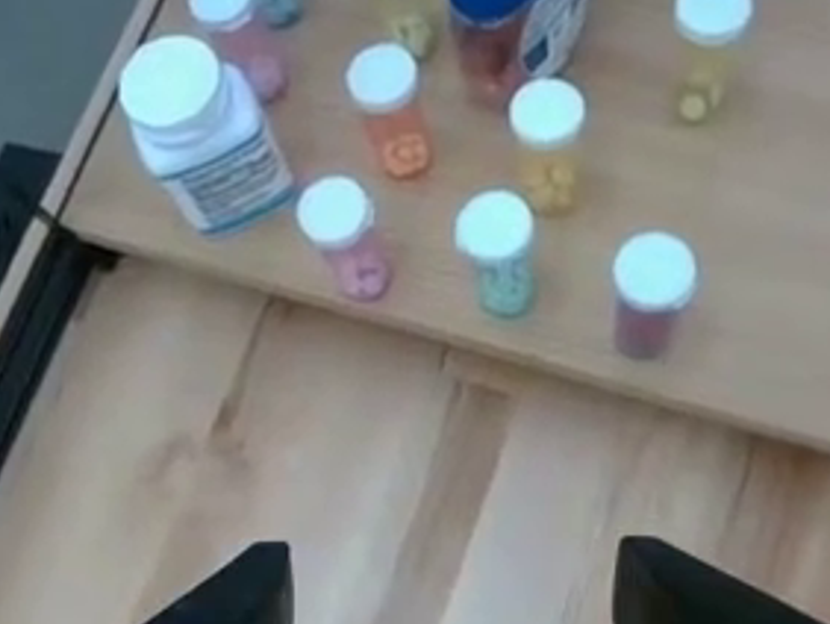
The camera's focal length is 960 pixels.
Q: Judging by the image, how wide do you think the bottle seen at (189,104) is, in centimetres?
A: approximately 5.0 centimetres
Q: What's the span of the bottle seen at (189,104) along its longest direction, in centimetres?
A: approximately 8.5 centimetres
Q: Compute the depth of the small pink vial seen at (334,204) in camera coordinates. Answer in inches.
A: approximately 13.7 inches
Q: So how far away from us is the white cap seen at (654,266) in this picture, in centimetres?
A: approximately 31.8 centimetres
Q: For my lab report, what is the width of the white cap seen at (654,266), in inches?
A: approximately 1.1 inches
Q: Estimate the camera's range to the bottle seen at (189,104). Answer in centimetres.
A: approximately 34.5 centimetres
